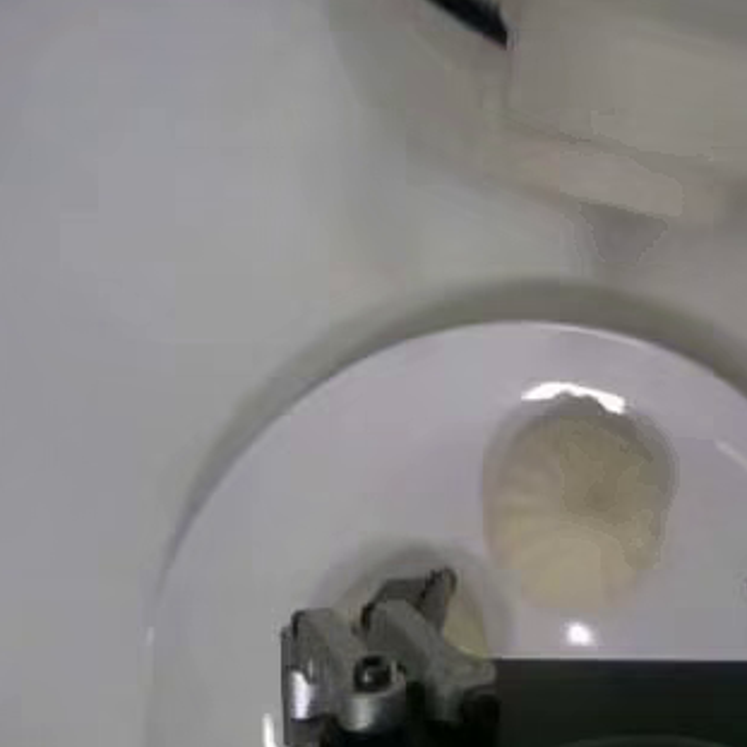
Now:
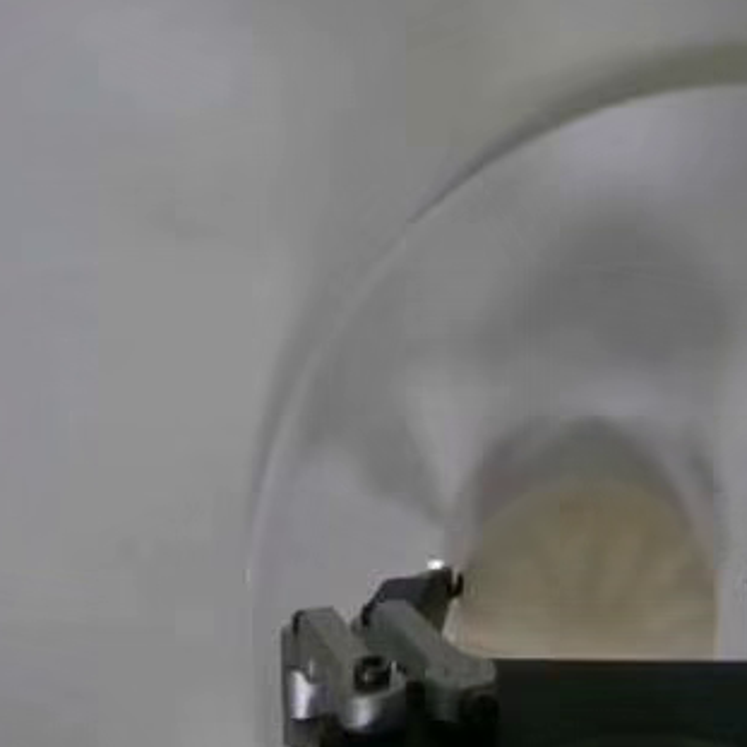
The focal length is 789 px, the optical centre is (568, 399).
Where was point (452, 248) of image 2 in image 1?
[318, 422]
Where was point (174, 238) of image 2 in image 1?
[107, 402]
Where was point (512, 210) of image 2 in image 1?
[365, 396]
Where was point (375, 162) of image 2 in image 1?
[267, 351]
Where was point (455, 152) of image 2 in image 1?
[329, 347]
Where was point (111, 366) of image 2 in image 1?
[48, 497]
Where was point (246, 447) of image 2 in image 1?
[148, 565]
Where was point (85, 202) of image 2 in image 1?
[40, 372]
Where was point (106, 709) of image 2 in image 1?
out of view
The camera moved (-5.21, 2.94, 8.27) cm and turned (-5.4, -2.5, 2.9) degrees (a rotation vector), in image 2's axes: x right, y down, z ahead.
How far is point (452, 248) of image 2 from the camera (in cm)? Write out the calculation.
In image 1: (318, 422)
Lens distortion: small
Without the rotation = (318, 422) rotated by (5.4, 2.5, -2.9) degrees = (355, 359)
Disparity in y = 359 - 248 = 111 px
Pixels from centre = 359 - 399 = -40 px
Depth = (focal length * move down - pixels from centre * move ahead) / disparity = (789 * 2.94 - (-40) * 8.27) / 111 = (2319.66 - (-330.8)) / 111 = 2650.46 / 111 = 23.9 cm
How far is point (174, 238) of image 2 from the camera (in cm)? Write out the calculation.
In image 1: (107, 402)
Lens distortion: small
Without the rotation = (107, 402) rotated by (5.4, 2.5, -2.9) degrees = (150, 350)
Disparity in y = 350 - 238 = 112 px
Pixels from centre = 350 - 399 = -49 px
Depth = (focal length * move down - pixels from centre * move ahead) / disparity = (789 * 2.94 - (-49) * 8.27) / 112 = (2319.66 - (-405.23)) / 112 = 2724.89 / 112 = 24.3 cm
